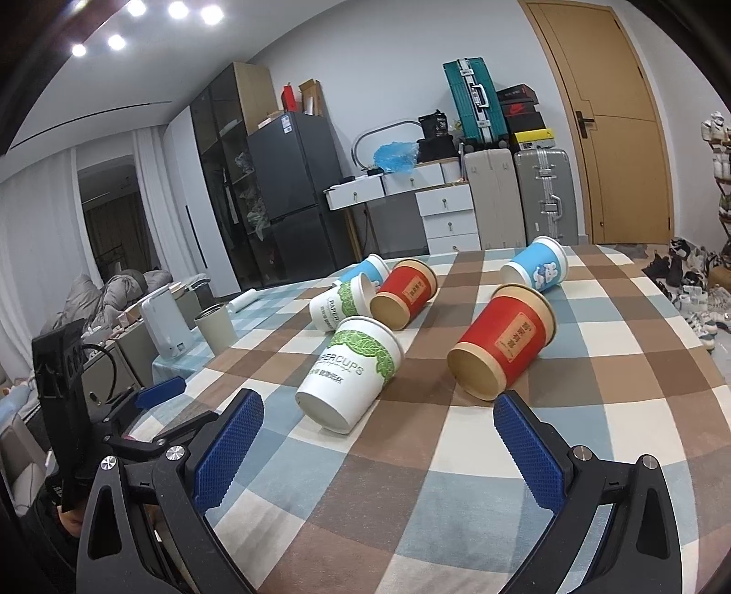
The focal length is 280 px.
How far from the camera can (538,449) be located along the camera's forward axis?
69mm

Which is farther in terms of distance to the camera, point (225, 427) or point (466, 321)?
point (466, 321)

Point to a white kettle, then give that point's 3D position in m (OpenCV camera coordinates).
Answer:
(166, 327), at (-0.718, 0.045, 0.764)

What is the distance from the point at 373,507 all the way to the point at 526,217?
179.2 cm

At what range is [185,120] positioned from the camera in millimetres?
2516

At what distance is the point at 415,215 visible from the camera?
7.957 ft

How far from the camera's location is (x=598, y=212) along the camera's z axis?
1810mm

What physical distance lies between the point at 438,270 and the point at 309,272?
2192 mm

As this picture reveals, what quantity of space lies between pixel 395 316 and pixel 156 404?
0.30m

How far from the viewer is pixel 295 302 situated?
63.4cm

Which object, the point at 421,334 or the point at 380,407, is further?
the point at 421,334

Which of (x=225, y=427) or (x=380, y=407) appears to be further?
(x=380, y=407)

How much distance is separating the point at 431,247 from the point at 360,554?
1.93 meters

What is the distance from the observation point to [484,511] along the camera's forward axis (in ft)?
0.44

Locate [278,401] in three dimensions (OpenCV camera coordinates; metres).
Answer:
(-0.112, 0.100, 0.299)

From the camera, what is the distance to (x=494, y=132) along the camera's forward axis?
1.41m

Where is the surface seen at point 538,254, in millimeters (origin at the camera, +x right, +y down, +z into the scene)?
(228, -85, 341)

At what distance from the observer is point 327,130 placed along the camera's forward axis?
233.1cm
